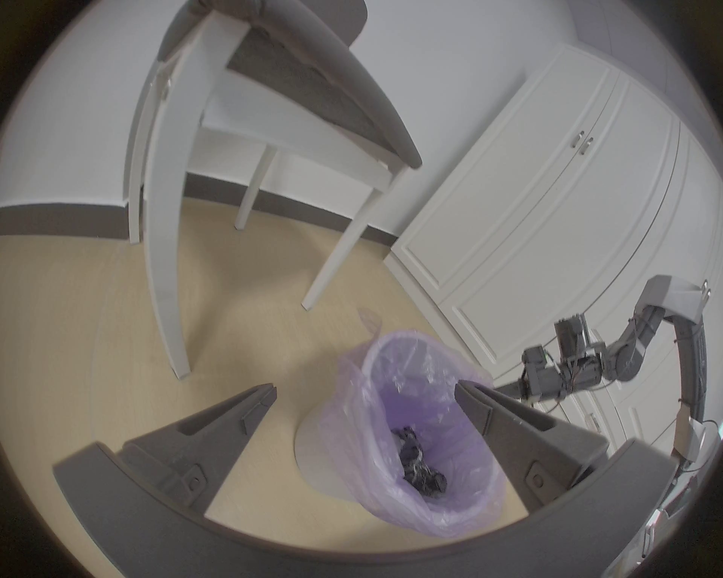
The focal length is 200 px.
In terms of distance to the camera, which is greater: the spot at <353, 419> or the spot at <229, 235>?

spot at <229, 235>

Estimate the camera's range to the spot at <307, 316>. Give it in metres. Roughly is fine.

0.50

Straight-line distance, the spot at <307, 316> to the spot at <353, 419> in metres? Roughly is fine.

0.39

